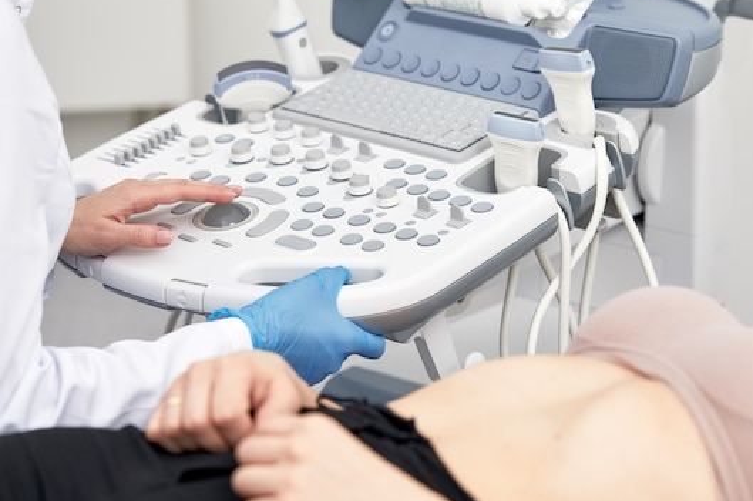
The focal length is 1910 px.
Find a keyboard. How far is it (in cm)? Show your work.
Location: (399, 114)
Opposite edges: (282, 106), (535, 114)
Size in pixels = sqrt((535 - 282)**2 + (114 - 106)**2) = 253 px
True size ~ 27.2 cm
Depth = focal length * true size / size in pixels = 1910 * 27.2 / 253 = 205.3 cm
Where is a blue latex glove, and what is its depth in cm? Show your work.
Location: (306, 325)
Opposite edges: (215, 310), (383, 346)
Size in pixels = sqrt((383 - 215)**2 + (346 - 310)**2) = 172 px
True size ~ 15.9 cm
Depth = focal length * true size / size in pixels = 1910 * 15.9 / 172 = 176.6 cm
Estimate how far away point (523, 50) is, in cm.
206.8
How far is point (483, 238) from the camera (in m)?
1.802
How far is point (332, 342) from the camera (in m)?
1.766
